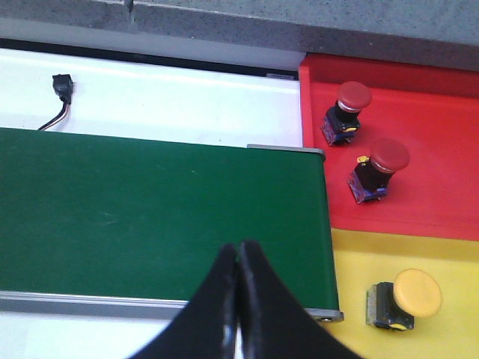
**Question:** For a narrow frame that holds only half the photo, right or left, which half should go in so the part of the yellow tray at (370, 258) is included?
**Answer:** Right

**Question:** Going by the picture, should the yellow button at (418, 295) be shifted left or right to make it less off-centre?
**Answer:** Left

